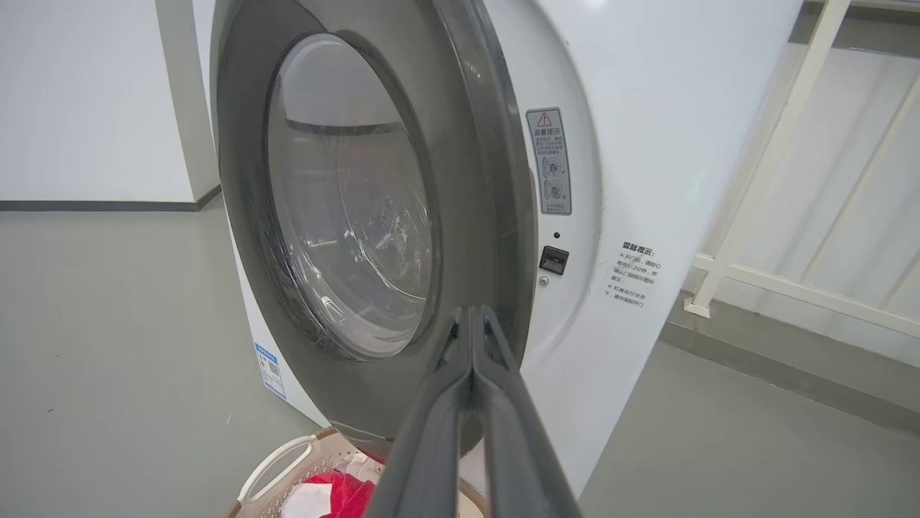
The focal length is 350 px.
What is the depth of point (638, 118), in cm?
23.1
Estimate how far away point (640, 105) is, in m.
0.228
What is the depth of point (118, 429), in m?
0.638
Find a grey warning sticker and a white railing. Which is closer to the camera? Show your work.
Grey warning sticker: at (544, 119), depth: about 27.6 cm
White railing: at (720, 265), depth: about 102.7 cm
Depths: 27.6 < 102.7
Closer: grey warning sticker
